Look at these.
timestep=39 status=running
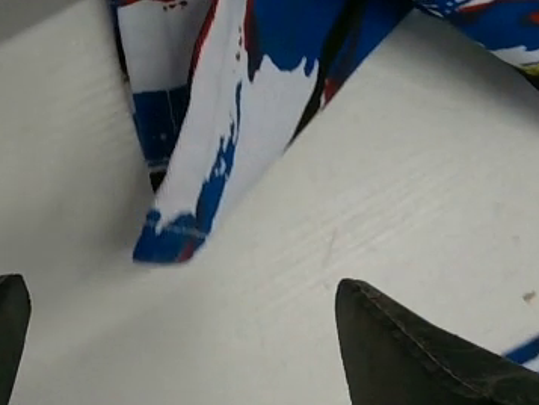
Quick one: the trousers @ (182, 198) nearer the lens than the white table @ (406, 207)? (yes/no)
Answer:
Yes.
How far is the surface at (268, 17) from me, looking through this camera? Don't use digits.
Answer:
Two hundred thirty-three millimetres.
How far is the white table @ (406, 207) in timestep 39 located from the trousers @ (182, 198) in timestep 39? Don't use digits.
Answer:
One hundred twenty-three millimetres.
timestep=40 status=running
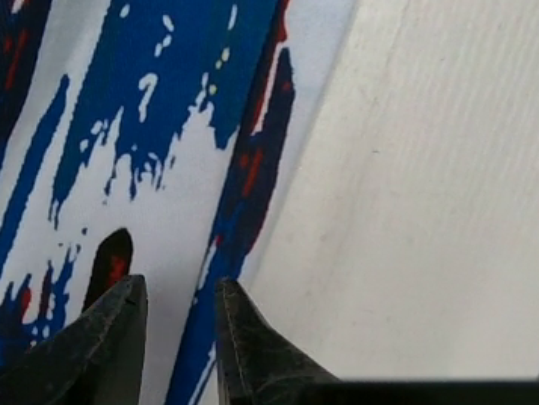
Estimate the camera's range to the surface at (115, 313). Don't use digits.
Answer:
One hundred fourteen millimetres.
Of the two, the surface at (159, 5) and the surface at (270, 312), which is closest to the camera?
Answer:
The surface at (159, 5).
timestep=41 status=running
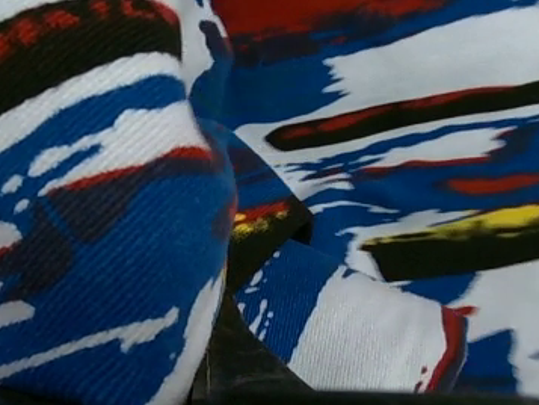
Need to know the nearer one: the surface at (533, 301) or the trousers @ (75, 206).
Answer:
The trousers @ (75, 206).
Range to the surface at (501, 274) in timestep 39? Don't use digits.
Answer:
Two hundred ninety-nine millimetres.
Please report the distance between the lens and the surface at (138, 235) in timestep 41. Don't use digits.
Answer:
Seventy millimetres.
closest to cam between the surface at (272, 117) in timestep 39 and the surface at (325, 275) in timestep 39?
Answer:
The surface at (272, 117) in timestep 39.
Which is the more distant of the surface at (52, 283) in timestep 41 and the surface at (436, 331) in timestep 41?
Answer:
The surface at (436, 331) in timestep 41.
